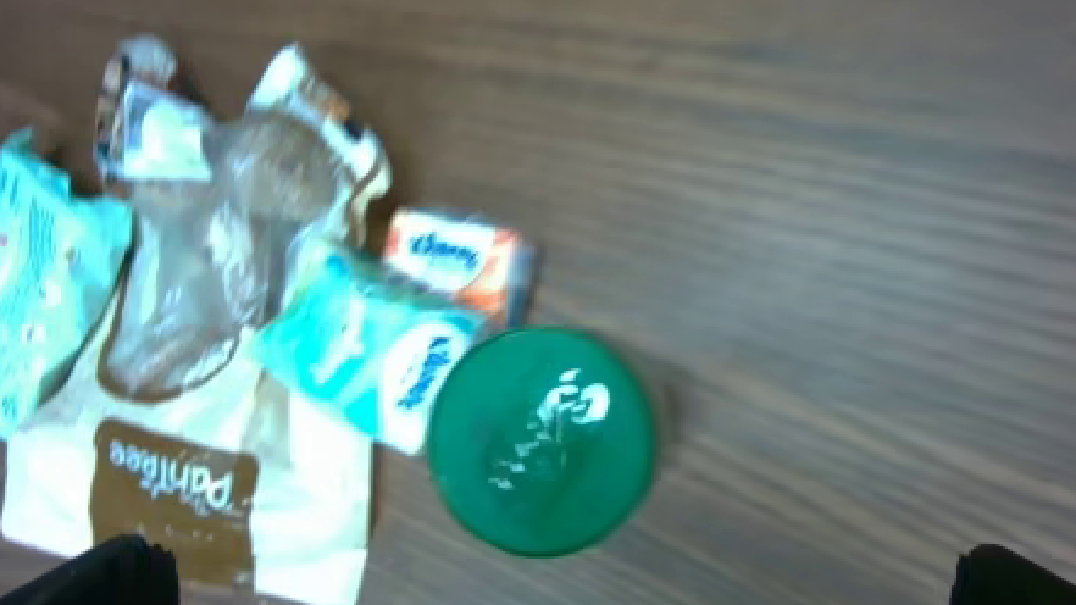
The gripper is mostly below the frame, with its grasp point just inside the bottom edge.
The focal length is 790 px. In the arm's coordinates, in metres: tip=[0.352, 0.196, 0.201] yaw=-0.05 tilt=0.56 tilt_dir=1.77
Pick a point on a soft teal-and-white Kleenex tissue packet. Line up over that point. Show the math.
Soft teal-and-white Kleenex tissue packet: at (15, 296)
Spot straight below the gripper: (649, 471)
Offset right in the image: about -0.267 m
Offset up in the image: about 0.059 m
Image right, in the arm's axes = (cos(yaw), sin(yaw)) = (cos(-0.05), sin(-0.05)) = (0.999, -0.050)
Image up, in the arm's axes = (-sin(yaw), cos(yaw)) = (0.050, 0.999)
Move = offset right * image right + offset up * image up = -0.267 * (0.999, -0.050) + 0.059 * (0.050, 0.999) = (-0.264, 0.072) m
New position = tip + move = (0.352, 0.196) + (-0.264, 0.072) = (0.088, 0.268) m
Length of the move = sqrt((-0.264)^2 + 0.072^2) = 0.274 m
Lined up already (within 0.02 m)? 0.274 >= 0.02, so no
